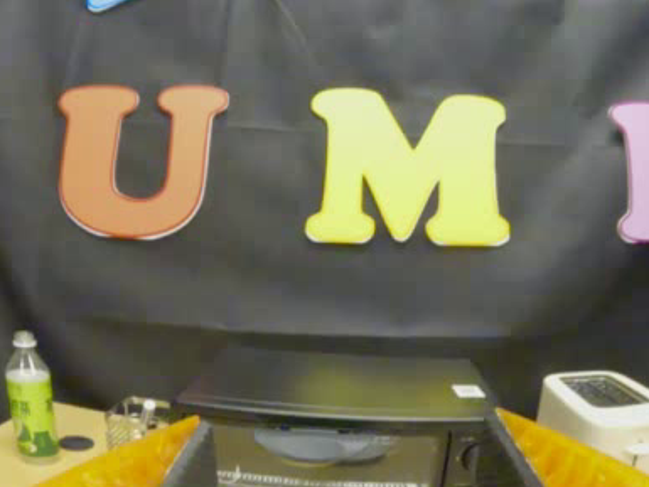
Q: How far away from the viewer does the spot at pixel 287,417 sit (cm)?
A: approximately 47.9 centimetres
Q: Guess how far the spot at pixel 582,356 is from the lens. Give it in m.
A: approximately 0.886 metres
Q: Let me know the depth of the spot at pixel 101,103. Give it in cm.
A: approximately 94.1 centimetres
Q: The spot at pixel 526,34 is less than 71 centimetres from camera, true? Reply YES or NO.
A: NO
